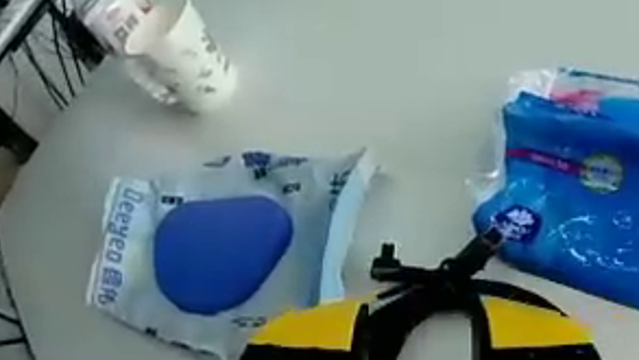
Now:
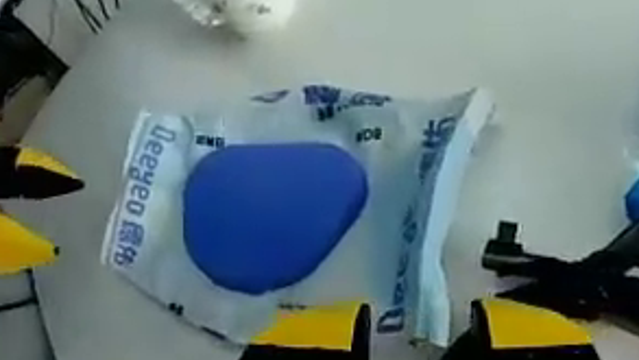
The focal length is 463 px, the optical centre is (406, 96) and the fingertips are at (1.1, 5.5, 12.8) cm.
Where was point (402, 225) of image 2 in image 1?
[318, 254]
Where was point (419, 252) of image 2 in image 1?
[321, 271]
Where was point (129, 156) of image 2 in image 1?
[106, 213]
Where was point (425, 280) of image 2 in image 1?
[324, 291]
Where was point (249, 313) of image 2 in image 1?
[208, 328]
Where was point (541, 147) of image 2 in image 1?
[419, 186]
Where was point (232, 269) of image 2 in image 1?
[192, 297]
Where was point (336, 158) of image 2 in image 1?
[268, 207]
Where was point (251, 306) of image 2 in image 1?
[209, 323]
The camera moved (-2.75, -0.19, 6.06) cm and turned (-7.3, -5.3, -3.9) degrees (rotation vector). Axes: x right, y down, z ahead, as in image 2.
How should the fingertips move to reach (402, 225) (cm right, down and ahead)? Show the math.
Match in image 1: (318, 254)
Lens distortion: too large to triangulate
Depth by eye ~ 16.6 cm
Right of the camera ~ -0.2 cm
Down from the camera ~ 4.8 cm
From the fingertips = (right, down, depth) - fingertips = (-0.2, 4.8, 16.6) - (1.1, 5.5, 12.8) = (-1.3, -0.7, 3.8) cm
Between the fingers? no
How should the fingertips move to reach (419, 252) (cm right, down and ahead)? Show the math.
Match in image 1: (321, 271)
Lens distortion: too large to triangulate
Depth by eye ~ 13.7 cm
Right of the camera ~ 0.4 cm
Down from the camera ~ 4.8 cm
From the fingertips = (right, down, depth) - fingertips = (0.4, 4.8, 13.7) - (1.1, 5.5, 12.8) = (-0.7, -0.7, 0.9) cm
Between the fingers? maybe
